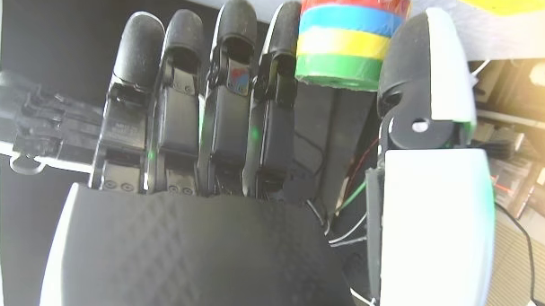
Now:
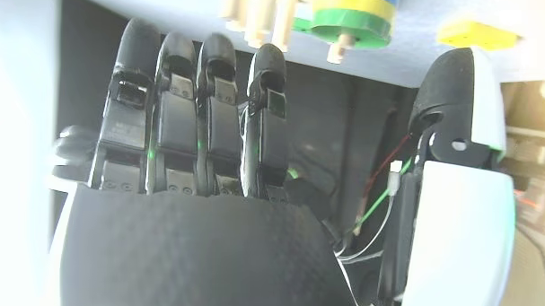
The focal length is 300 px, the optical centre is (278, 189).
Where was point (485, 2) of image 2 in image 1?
out of view
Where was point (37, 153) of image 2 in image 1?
out of view
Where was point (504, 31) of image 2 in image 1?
out of view
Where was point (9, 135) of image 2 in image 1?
out of view
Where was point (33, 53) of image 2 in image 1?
out of view
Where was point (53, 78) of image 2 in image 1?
out of view
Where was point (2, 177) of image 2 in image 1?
out of view
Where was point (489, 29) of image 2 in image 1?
out of view
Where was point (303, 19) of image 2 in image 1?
out of view
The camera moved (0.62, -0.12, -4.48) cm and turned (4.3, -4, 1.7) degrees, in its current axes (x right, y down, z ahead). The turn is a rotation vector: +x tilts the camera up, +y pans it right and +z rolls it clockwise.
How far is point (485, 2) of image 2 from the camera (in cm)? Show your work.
In image 1: out of view, so can't triangulate
Depth by eye ~ 20.6 cm
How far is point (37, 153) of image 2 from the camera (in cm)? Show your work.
In image 1: out of view, so can't triangulate
Depth by eye ~ 44.2 cm
